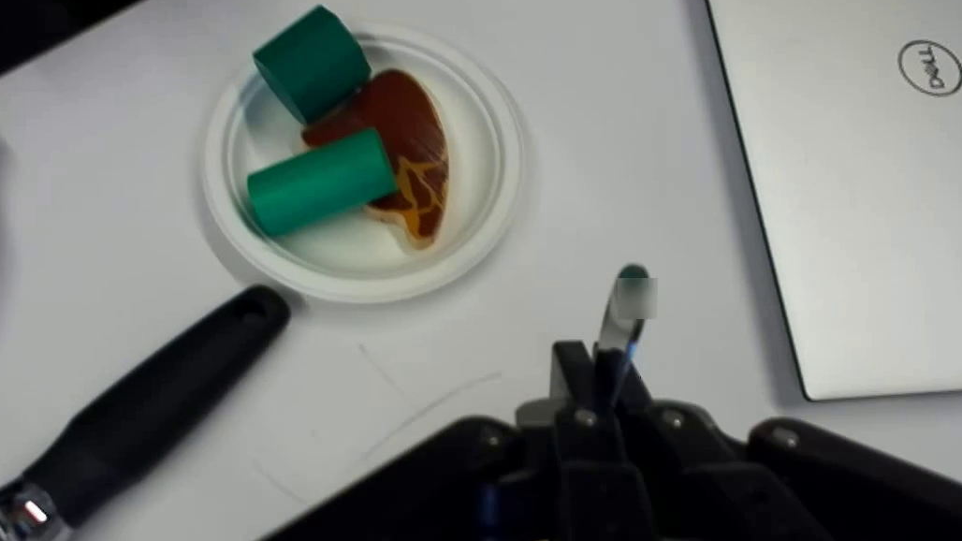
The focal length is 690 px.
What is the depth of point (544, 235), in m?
0.34
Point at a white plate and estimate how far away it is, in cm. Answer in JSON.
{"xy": [342, 259], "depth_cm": 32.0}
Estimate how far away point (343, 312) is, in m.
0.32
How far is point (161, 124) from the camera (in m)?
0.34
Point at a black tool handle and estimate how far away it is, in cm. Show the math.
Position in the image: (134, 423)
Opposite edges: (135, 368), (191, 429)
Apparent span = √((191 - 135)² + (429 - 368)²) = 83 px
Physical span ≈ 3.3 cm
Depth = focal length · physical span / apparent span = 690 · 3.3 / 83 = 27.4 cm
